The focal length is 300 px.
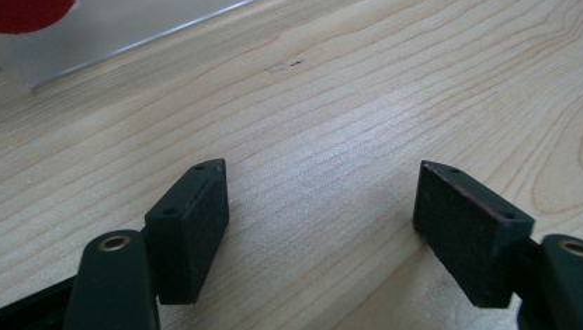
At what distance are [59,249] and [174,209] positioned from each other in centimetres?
6.6

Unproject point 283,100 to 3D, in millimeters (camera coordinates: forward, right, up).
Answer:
(132, -4, 28)

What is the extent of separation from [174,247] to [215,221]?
18 mm

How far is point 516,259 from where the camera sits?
0.062 m

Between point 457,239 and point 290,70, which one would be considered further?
point 290,70

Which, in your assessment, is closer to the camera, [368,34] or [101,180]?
[101,180]

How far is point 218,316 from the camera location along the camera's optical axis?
9.1 centimetres

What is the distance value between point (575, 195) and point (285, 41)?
0.136 meters

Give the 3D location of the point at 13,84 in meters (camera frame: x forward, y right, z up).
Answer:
(0.137, -0.125, 0.036)

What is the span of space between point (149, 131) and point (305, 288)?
0.285 ft

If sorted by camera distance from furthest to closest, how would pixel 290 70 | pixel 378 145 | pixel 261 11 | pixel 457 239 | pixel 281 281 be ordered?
pixel 261 11 > pixel 290 70 > pixel 378 145 > pixel 281 281 > pixel 457 239

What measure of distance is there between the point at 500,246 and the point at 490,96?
0.321 ft

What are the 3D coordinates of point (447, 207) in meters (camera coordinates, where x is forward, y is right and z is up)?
(0.076, 0.039, -0.011)

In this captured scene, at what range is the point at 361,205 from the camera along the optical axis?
108 millimetres

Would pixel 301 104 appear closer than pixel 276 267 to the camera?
No

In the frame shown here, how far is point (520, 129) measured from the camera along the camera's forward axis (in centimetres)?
12.5

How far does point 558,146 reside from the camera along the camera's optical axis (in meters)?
0.120

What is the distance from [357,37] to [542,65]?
0.089 metres

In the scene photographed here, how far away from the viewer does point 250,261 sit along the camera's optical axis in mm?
99

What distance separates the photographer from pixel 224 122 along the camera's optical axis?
4.97 inches

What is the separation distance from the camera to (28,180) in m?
0.113

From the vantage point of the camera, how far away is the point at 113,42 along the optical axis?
14.6 cm

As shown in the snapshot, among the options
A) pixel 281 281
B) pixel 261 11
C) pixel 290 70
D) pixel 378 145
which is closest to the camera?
pixel 281 281
